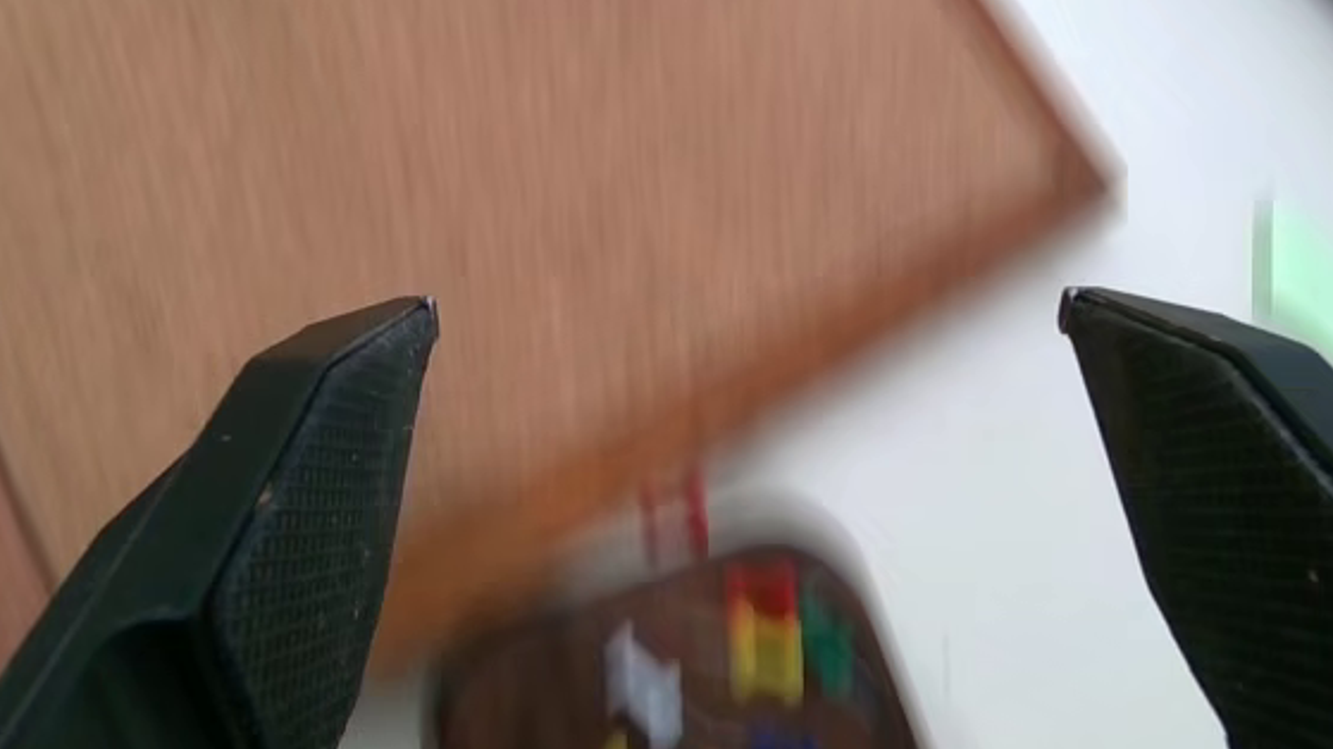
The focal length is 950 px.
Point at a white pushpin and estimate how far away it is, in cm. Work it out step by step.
Position in the image: (640, 685)
Edge pixels: (606, 653), (680, 727)
Size in the image = √((680 - 606)² + (727 - 653)²) = 105 px
Real size ≈ 1.8 cm
Depth = focal length · real size / size in the image = 950 · 1.8 / 105 = 16.3 cm
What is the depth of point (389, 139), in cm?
18.0
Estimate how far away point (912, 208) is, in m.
0.239
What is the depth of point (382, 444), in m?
0.088
